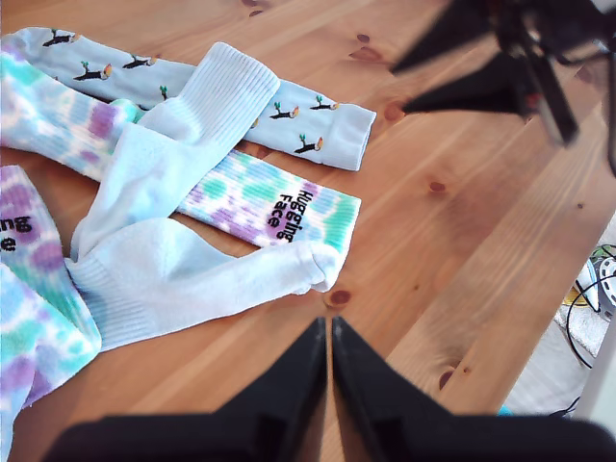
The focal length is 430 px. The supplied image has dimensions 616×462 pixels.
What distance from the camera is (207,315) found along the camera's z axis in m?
0.28

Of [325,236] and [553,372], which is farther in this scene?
[553,372]

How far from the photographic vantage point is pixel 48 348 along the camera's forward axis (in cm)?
23.7

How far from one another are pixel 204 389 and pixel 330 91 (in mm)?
301

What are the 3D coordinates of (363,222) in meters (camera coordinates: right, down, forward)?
(0.042, -0.012, 0.371)

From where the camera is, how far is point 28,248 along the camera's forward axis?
0.27 meters

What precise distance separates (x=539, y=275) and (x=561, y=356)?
1.15 meters

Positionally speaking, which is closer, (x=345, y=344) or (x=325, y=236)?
(x=345, y=344)

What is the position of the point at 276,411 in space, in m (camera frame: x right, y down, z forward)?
(-0.007, 0.032, 0.080)

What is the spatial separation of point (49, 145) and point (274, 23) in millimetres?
267

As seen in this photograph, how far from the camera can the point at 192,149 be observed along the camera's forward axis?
0.33 m

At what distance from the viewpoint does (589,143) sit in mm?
514

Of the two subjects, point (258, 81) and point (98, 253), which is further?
point (258, 81)

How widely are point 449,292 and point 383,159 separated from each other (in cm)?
13.7

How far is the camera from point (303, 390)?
0.290 feet

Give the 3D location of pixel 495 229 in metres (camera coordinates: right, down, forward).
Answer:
(0.169, -0.006, 0.409)

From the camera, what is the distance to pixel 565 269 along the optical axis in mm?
409

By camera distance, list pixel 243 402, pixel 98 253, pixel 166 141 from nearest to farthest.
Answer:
pixel 243 402 → pixel 98 253 → pixel 166 141

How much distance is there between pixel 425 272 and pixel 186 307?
19.6 cm

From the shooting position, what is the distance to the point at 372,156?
1.345 ft

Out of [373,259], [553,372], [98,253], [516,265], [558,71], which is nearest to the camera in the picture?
[98,253]

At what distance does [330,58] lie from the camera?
45.9cm

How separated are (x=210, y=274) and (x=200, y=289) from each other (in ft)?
0.04
